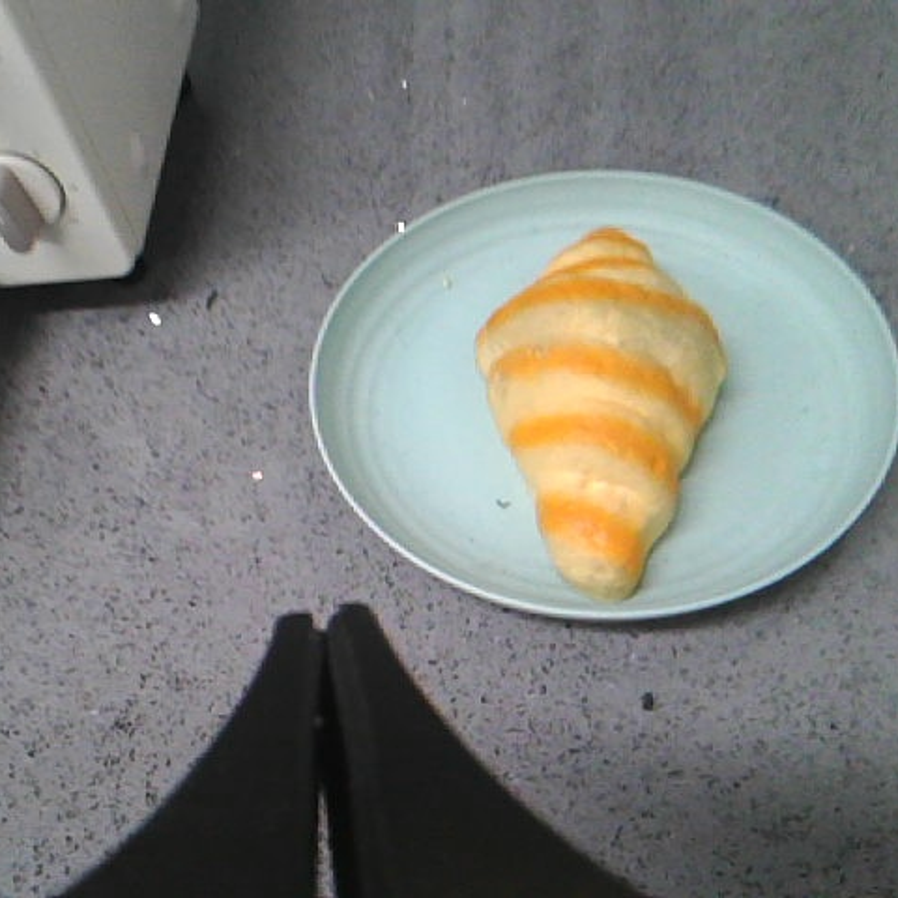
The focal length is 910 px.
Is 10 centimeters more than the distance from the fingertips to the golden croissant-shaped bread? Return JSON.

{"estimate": false}

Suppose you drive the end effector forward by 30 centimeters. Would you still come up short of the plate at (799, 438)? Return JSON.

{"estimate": false}

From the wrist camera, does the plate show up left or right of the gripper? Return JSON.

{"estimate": "right"}

